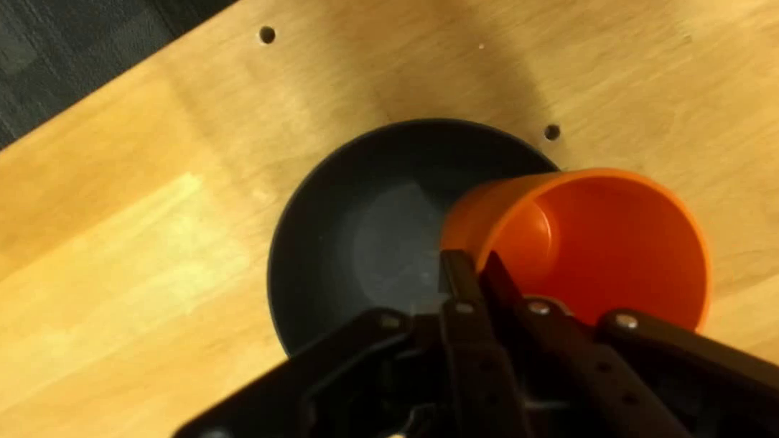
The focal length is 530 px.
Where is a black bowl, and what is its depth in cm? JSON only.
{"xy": [355, 248], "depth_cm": 33.4}
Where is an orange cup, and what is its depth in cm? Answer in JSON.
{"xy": [591, 232], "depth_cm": 23.2}
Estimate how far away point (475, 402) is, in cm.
8.7
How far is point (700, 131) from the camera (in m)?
0.311
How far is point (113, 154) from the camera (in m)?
0.332
